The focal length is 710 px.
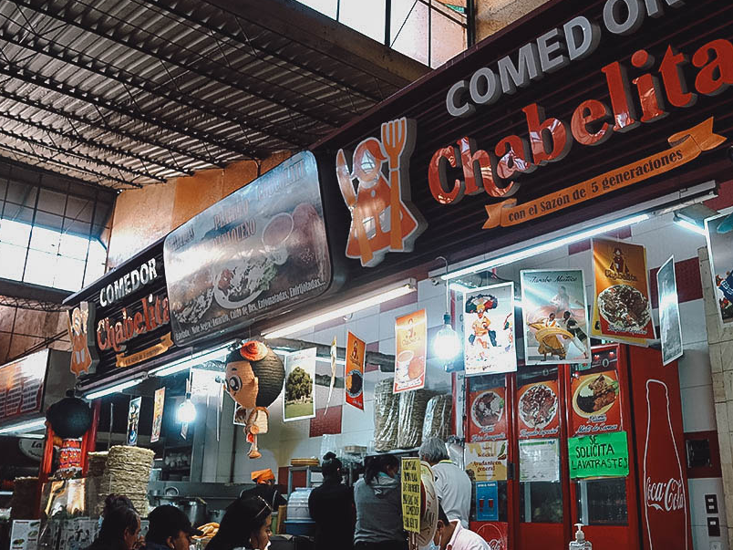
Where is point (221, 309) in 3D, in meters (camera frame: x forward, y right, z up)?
(7.00, -1.38, -0.34)

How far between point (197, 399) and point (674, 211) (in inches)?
274

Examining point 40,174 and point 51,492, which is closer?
point 51,492

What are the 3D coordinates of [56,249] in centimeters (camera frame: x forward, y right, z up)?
(1946, -811, 66)

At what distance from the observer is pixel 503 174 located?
14.1ft

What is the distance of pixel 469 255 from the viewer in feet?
15.0

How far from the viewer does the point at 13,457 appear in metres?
19.1

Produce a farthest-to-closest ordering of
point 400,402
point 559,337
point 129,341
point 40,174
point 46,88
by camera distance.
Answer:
point 40,174 > point 46,88 > point 129,341 > point 400,402 > point 559,337

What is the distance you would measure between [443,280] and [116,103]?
8257 millimetres

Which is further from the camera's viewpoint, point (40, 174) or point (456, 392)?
point (40, 174)

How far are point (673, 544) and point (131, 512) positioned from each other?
4.05 metres

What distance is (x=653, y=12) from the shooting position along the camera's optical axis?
3.49m

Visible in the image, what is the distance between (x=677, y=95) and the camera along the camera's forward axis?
3.41m

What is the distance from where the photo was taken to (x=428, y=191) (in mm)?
4918

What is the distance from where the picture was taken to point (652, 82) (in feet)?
11.5

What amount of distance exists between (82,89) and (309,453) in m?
6.45

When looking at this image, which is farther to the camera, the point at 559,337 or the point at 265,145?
the point at 265,145

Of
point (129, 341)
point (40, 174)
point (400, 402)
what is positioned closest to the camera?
point (400, 402)

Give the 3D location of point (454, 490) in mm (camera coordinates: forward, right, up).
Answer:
(5731, 719, -1753)

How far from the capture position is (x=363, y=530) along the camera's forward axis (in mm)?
6609

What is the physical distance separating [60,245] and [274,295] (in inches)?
597

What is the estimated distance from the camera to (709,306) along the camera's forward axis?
553cm

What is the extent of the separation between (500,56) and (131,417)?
7.52 meters
